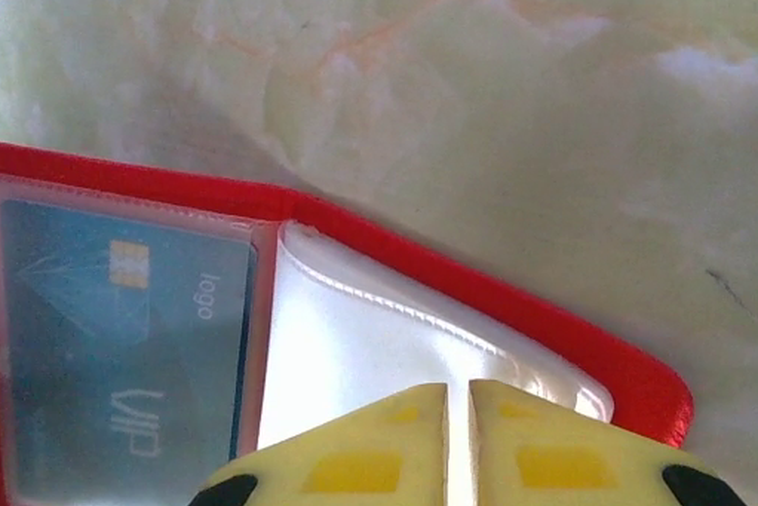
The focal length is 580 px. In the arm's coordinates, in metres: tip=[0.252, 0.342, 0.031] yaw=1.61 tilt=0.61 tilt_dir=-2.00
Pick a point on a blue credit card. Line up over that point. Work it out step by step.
Blue credit card: at (128, 309)
Going straight down, the gripper lands at: (490, 380)
Gap right in the image ≈ -0.083 m
Gap up in the image ≈ 0.004 m
Image right, in the arm's axes = (cos(yaw), sin(yaw)) = (cos(1.61), sin(1.61)) = (-0.039, 0.999)
Image up, in the arm's axes = (-sin(yaw), cos(yaw)) = (-0.999, -0.039)
Move = gap right × image right + gap up × image up = -0.083 × (-0.039, 0.999) + 0.004 × (-0.999, -0.039) = (-0.001, -0.083) m
Goal = tip + move = (0.252, 0.342) + (-0.001, -0.083) = (0.251, 0.259) m
Distance to move = √((-0.001)² + (-0.083)²) = 0.083 m
Lined up to begin with (within 0.02 m)? 0.083 ≥ 0.02, so no
